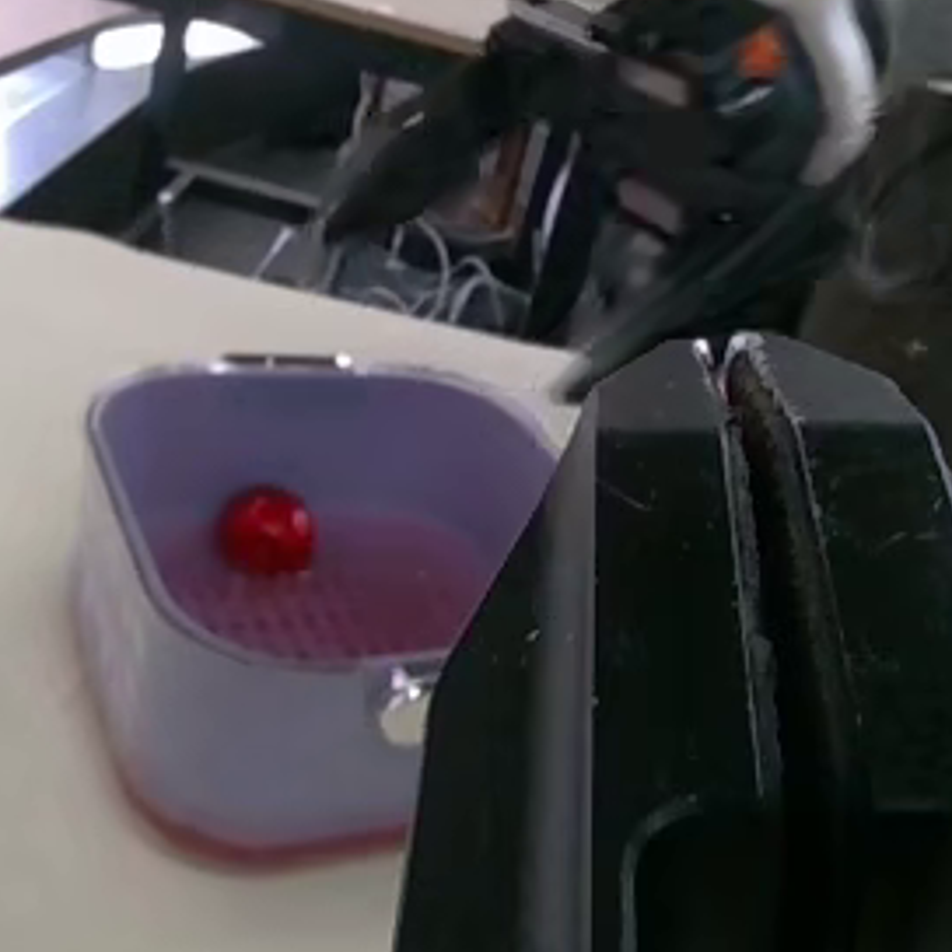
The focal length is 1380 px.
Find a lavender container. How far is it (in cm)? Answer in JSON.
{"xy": [260, 701], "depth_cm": 33.2}
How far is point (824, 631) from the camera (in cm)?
6.3
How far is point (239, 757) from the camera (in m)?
0.340
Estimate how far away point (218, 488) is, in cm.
44.0
